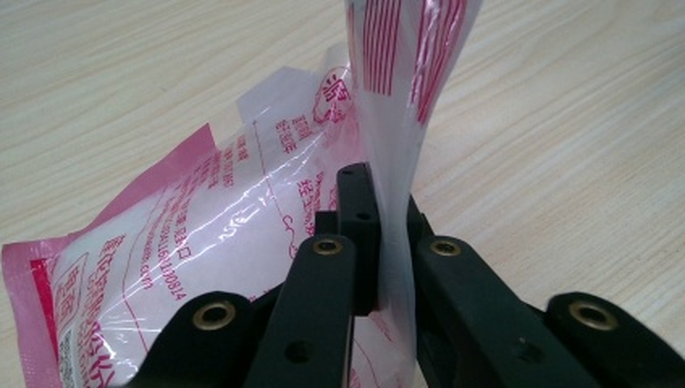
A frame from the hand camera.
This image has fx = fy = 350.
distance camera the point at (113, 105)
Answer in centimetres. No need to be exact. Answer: About 20cm.
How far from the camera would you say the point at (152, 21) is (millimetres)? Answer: About 242mm.
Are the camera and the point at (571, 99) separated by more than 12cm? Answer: Yes.
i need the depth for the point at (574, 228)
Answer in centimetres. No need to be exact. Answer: About 14cm.
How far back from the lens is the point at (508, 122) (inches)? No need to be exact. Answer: About 7in.
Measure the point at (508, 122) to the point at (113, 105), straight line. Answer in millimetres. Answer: About 217mm.
